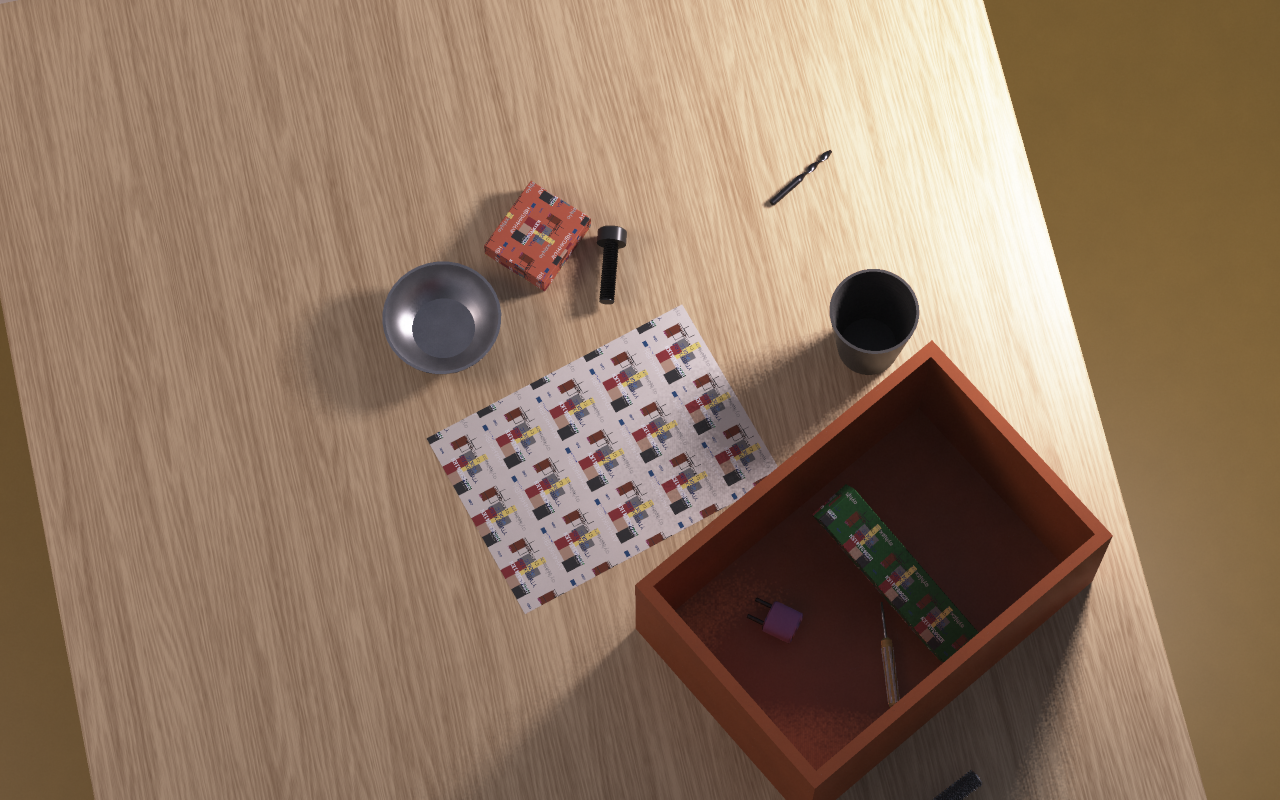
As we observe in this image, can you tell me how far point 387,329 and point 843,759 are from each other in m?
0.665

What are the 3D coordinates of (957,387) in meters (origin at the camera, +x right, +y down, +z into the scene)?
(0.309, -0.012, 3.611)

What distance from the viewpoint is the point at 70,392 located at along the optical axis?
3.783 metres

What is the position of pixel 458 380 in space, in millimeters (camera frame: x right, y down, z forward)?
(-185, -20, 3787)

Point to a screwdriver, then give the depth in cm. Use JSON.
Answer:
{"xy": [889, 665], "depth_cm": 368.1}

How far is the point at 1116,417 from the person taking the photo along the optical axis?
4746mm

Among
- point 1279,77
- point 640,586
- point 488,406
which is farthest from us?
point 1279,77

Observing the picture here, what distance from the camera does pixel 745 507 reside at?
356.9 cm

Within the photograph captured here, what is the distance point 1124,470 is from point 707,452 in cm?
110.7

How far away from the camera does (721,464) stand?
3759 millimetres

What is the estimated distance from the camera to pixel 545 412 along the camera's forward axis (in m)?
3.776

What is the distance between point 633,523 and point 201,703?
467 mm

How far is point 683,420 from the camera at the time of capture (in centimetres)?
377.3

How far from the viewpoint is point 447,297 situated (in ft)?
12.497

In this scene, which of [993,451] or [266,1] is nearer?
[993,451]

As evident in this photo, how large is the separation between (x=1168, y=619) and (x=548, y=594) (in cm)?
121.4

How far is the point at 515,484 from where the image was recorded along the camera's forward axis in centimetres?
375.3
